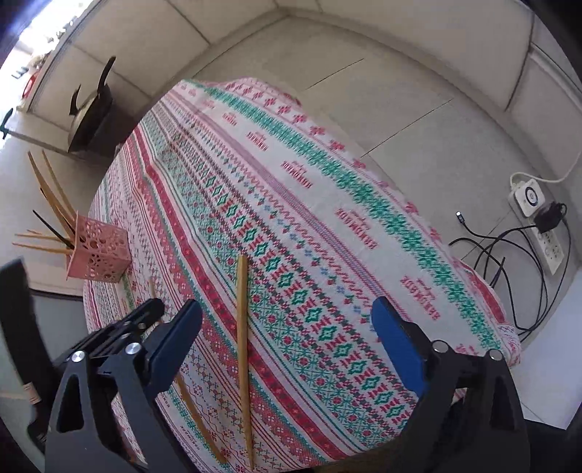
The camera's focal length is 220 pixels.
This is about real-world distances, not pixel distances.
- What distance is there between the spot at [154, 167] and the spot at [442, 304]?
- Close to 38.4 cm.
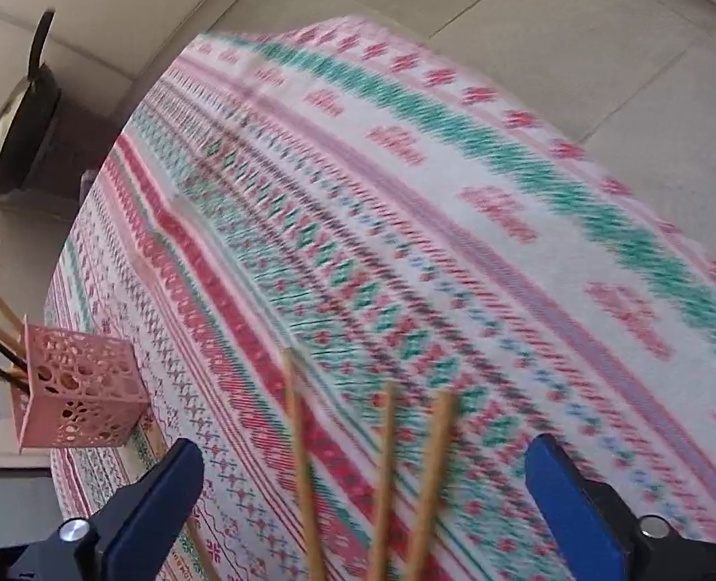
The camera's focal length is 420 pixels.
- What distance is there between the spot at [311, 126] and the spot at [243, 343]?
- Close to 14.0 cm.
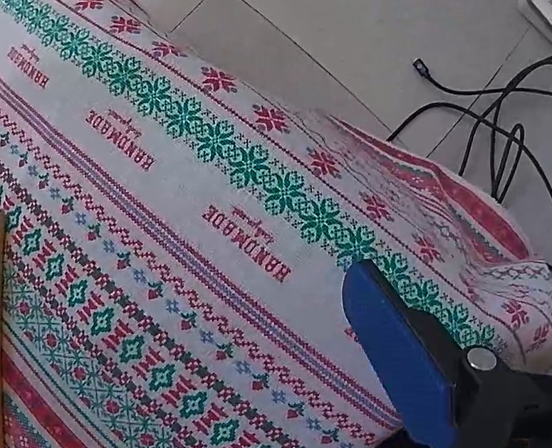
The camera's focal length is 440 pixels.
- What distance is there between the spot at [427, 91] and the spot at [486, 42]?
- Close to 9.1 cm.
